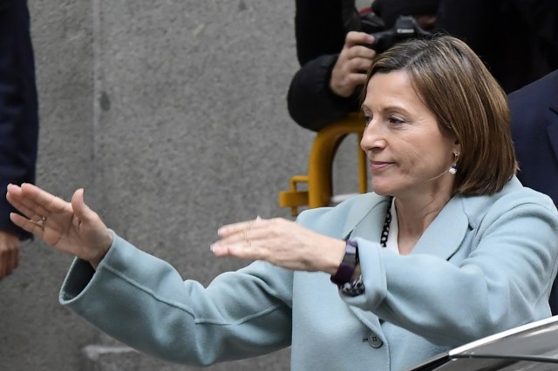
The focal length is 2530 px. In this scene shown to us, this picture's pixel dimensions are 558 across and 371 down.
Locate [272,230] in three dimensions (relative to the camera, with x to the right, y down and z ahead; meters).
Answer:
(-0.01, 0.09, 4.95)

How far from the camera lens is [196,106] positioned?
10.5 metres

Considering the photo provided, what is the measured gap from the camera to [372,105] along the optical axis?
586 cm

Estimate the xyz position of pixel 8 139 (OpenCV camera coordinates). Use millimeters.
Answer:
(-788, -133, 7371)

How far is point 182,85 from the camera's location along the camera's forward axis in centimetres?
1052

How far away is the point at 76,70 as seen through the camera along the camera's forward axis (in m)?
10.3

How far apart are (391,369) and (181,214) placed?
16.0 feet

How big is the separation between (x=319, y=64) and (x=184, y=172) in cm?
265

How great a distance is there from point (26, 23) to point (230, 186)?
3.12m

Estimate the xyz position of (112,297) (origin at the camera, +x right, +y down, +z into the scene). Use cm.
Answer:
(-37, 25, 571)

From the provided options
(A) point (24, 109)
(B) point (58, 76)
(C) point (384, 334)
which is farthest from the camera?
(B) point (58, 76)

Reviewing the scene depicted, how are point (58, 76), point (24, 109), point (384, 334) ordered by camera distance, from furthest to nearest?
point (58, 76)
point (24, 109)
point (384, 334)

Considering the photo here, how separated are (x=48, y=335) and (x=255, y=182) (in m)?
1.12

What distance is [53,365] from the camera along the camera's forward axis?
1026cm

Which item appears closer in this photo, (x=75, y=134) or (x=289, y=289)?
(x=289, y=289)

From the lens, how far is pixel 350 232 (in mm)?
6164

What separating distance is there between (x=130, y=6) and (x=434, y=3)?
102 inches

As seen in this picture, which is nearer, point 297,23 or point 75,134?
point 297,23

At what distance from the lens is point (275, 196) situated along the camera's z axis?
35.2 ft

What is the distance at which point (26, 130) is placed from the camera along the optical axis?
24.7 feet

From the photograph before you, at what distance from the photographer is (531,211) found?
565 cm

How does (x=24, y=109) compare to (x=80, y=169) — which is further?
(x=80, y=169)

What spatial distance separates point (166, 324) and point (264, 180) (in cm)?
487
